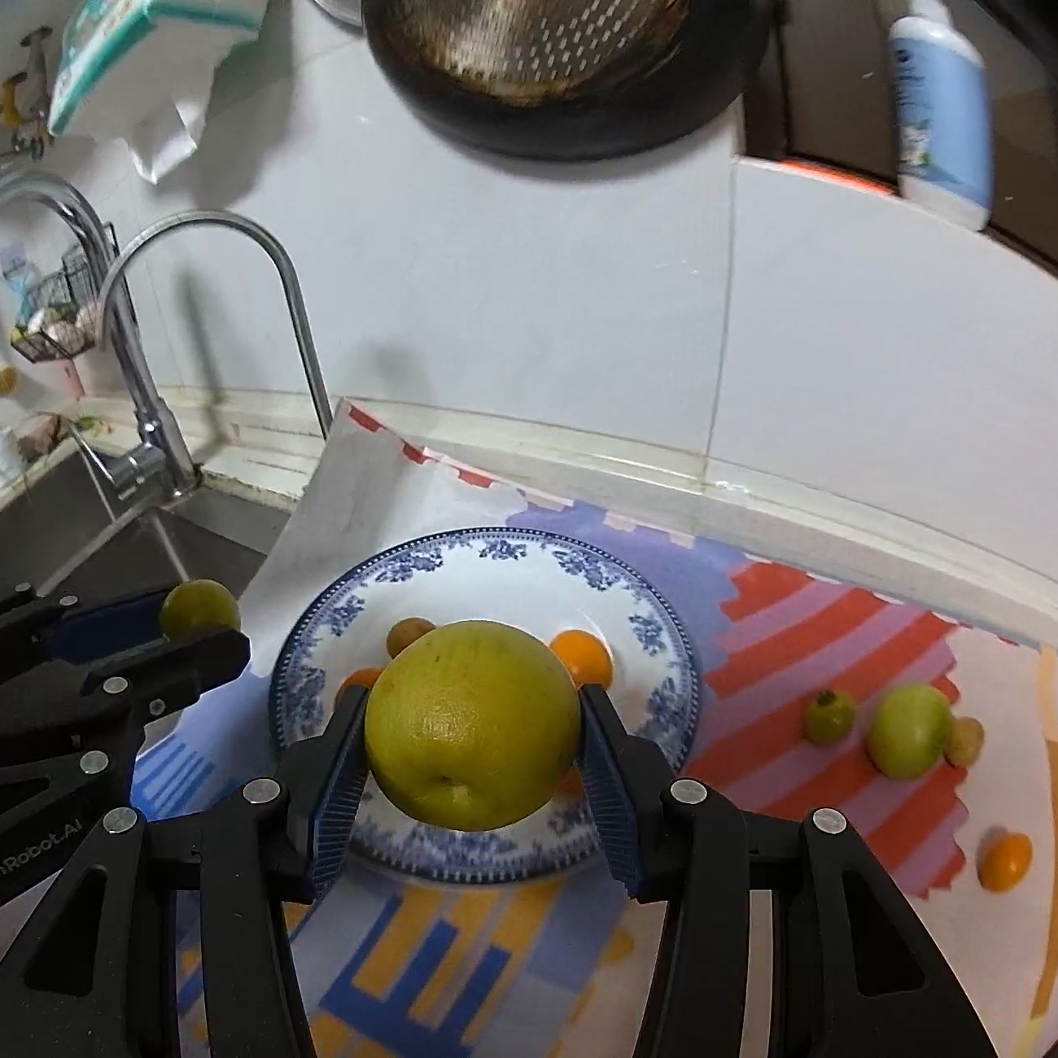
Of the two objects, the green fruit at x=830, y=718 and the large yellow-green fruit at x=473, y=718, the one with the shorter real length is the green fruit.
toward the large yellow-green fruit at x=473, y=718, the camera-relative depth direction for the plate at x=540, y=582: closer
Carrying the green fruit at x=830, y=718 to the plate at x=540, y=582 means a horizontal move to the left in the frame.
